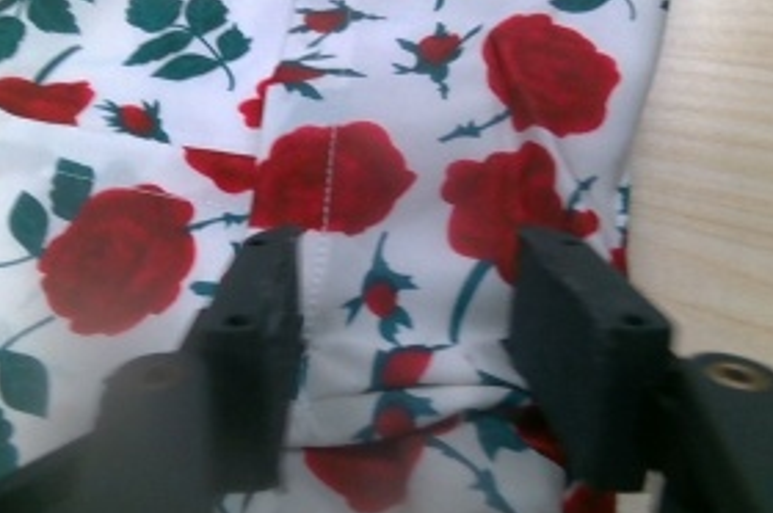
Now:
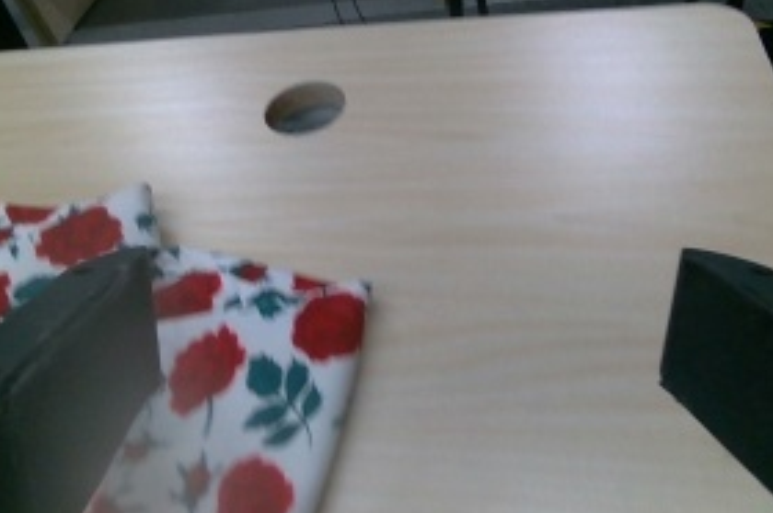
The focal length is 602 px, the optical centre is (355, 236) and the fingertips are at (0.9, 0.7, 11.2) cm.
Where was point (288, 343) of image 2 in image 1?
out of view
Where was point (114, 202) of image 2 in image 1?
out of view
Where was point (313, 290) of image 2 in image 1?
out of view
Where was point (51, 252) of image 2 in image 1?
out of view
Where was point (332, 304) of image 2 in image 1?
out of view
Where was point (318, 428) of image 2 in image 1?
[644, 2]
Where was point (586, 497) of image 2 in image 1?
out of view
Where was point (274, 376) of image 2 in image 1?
out of view
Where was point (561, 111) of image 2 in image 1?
out of view
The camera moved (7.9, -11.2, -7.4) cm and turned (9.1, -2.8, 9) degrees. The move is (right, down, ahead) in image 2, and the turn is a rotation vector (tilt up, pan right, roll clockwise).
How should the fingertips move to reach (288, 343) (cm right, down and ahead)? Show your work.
In image 1: out of view, so can't triangulate
Depth by eye ≈ 24.3 cm
Right of the camera = (x - centre x) * depth / focal length = (288 - 355) * 24.3 / 602 = -2.7 cm
Down from the camera = (y - centre y) * depth / focal length = (343 - 236) * 24.3 / 602 = 4.3 cm
Offset = (right, down, depth) - fingertips = (-2.7, 4.3, 24.3) - (0.9, 0.7, 11.2) = (-3.6, 3.6, 13.1) cm
Between the fingers? no
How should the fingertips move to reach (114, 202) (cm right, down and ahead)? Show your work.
In image 1: out of view, so can't triangulate
Depth by eye ≈ 29.4 cm
Right of the camera = (x - centre x) * depth / focal length = (114 - 355) * 29.4 / 602 = -11.8 cm
Down from the camera = (y - centre y) * depth / focal length = (202 - 236) * 29.4 / 602 = -1.7 cm
Offset = (right, down, depth) - fingertips = (-11.8, -1.7, 29.4) - (0.9, 0.7, 11.2) = (-12.7, -2.4, 18.2) cm
Between the fingers? no
